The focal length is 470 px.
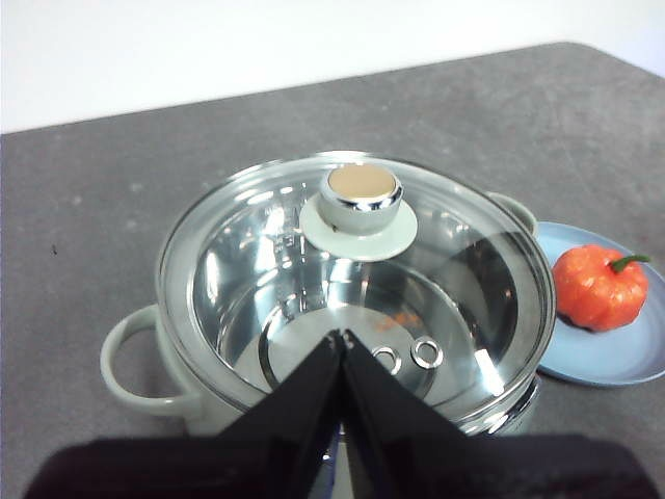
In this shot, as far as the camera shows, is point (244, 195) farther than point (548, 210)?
No

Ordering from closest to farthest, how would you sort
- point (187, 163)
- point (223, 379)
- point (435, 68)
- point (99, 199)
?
point (223, 379), point (99, 199), point (187, 163), point (435, 68)

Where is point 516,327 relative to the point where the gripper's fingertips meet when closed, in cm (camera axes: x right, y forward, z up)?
(10.3, 14.4, -1.9)

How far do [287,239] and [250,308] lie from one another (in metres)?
0.060

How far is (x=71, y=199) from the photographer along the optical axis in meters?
0.552

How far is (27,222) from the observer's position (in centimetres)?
51.9

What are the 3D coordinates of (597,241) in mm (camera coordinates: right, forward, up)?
(280, 516, 9)

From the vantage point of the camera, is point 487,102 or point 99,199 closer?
point 99,199

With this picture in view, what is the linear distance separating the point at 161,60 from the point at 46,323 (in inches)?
17.21

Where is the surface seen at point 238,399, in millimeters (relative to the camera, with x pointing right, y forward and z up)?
(-48, 224, -71)

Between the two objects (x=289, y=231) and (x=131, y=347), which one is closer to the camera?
(x=289, y=231)

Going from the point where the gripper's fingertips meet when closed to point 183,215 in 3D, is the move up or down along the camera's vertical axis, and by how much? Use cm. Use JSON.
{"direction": "up", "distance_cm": 5.0}

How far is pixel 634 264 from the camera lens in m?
0.434

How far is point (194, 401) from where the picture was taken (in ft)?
0.804

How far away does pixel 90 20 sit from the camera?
0.621 meters

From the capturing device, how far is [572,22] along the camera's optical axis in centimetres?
100.5

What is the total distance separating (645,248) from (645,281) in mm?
127

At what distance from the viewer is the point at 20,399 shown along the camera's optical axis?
0.368 m

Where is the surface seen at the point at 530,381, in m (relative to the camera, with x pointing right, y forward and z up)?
(0.098, 0.245, -0.068)

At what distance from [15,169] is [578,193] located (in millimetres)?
709

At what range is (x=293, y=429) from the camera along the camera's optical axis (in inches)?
3.14

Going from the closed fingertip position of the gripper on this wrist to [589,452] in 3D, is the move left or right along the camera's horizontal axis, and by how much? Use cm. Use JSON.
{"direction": "right", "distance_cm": 2.9}

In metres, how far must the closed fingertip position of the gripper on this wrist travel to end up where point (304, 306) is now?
0.261

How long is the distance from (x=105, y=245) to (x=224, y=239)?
23.0cm

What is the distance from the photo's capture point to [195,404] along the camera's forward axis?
24.6 cm

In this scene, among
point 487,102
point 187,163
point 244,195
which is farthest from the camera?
point 487,102

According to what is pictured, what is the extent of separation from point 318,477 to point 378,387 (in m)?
0.021
